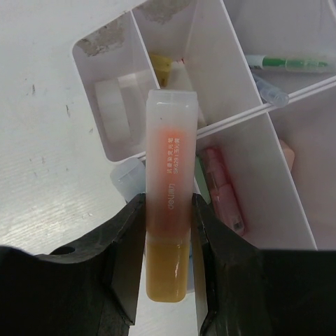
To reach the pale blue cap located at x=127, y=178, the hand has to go left.
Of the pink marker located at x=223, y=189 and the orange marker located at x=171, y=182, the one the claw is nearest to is the orange marker.
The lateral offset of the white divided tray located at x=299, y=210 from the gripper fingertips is 0.075 metres right.
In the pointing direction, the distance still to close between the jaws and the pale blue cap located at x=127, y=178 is 0.025 metres.
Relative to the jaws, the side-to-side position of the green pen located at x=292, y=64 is 0.076 metres right.
